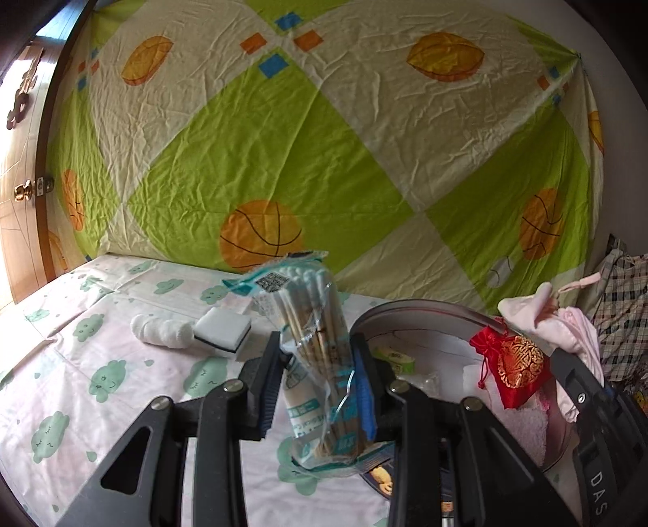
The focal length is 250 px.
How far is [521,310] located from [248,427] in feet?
0.48

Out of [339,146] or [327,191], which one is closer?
[339,146]

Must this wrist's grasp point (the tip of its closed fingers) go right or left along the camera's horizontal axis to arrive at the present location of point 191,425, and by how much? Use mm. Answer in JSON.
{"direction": "left", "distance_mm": 42}

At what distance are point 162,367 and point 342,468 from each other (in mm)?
224

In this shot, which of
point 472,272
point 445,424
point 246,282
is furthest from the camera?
point 472,272

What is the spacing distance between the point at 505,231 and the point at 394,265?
0.24 meters

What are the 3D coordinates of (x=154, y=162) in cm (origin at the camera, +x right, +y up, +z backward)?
(-29.6, 20.8, -34.3)

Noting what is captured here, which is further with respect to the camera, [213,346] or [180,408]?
[213,346]

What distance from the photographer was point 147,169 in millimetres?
349

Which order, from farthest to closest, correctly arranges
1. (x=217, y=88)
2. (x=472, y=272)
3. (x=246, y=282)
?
(x=472, y=272)
(x=217, y=88)
(x=246, y=282)

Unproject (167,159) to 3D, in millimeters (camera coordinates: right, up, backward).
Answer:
(-261, 207, -342)

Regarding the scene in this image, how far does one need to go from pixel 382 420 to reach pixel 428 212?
0.37 m

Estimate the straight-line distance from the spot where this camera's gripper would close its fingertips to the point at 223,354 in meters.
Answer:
0.17

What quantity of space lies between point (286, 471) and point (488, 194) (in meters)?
0.48

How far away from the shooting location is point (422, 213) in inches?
14.29

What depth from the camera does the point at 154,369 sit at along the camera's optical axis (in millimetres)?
214

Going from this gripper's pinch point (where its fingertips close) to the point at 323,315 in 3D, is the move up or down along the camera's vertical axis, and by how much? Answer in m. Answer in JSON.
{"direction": "up", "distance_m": 0.019}

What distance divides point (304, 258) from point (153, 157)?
0.42 m

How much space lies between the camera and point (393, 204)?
1.171 ft

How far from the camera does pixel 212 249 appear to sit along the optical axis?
41.4 cm

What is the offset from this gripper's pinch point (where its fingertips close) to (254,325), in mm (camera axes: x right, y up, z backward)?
(-84, -31, -197)

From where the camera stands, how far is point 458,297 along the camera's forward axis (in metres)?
0.43

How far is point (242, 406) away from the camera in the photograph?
0.07 metres

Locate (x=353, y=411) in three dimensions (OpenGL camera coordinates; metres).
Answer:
(0.015, -0.056, -0.092)

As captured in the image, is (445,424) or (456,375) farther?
(456,375)

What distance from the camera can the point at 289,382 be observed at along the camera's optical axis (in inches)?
3.87

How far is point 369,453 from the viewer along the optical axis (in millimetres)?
88
